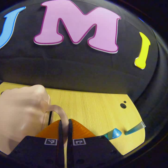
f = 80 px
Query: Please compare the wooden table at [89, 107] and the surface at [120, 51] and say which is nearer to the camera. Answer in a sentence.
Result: It's the surface at [120, 51].
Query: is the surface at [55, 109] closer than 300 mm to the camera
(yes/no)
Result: Yes
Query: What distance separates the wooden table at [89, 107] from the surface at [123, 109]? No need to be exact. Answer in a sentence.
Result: It comes to 264 mm.
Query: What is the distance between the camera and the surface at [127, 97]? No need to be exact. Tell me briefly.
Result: Looks like 560 mm.
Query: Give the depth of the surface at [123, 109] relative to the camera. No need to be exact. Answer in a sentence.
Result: I'd say 442 mm.
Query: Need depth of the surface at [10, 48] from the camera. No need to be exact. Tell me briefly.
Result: Roughly 187 mm.
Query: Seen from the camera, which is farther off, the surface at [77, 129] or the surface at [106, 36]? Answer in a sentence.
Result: The surface at [106, 36] is farther.
